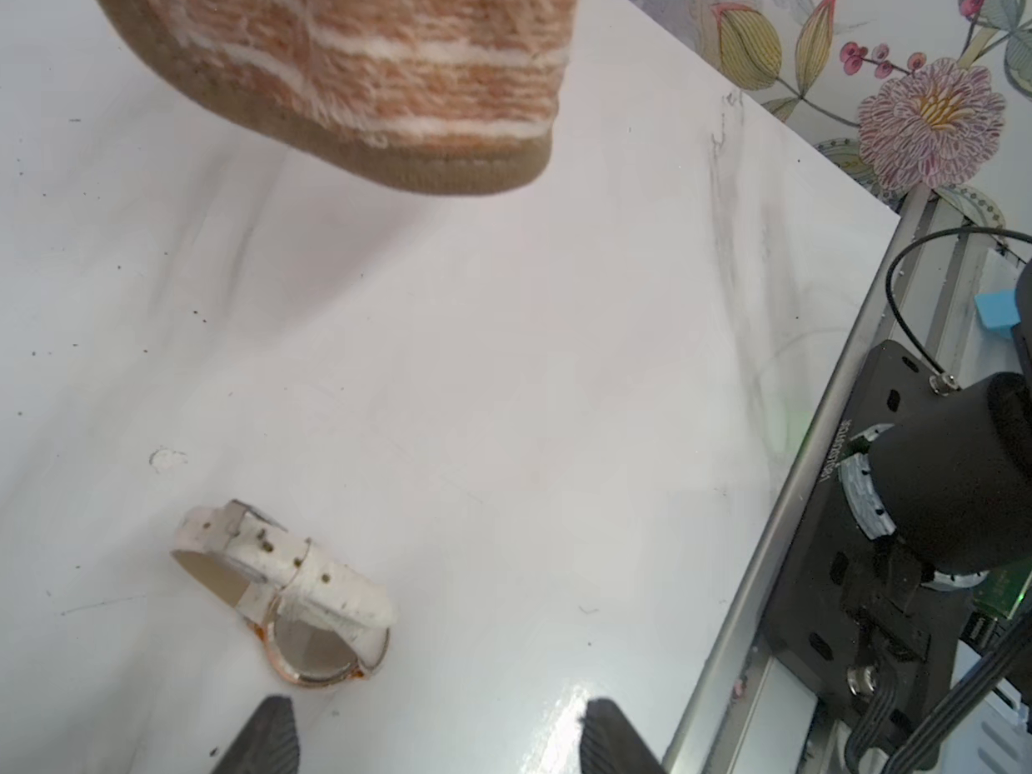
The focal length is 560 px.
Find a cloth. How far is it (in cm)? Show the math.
Location: (381, 47)
Opposite edges: (145, 62), (565, 62)
Apparent size = 565 - 145 = 420 px
Real size ~ 7.9 cm
Depth = focal length * real size / apparent size = 560 * 7.9 / 420 = 10.5 cm
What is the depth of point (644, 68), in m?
0.374
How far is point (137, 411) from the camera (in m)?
0.177
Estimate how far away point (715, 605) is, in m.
0.207
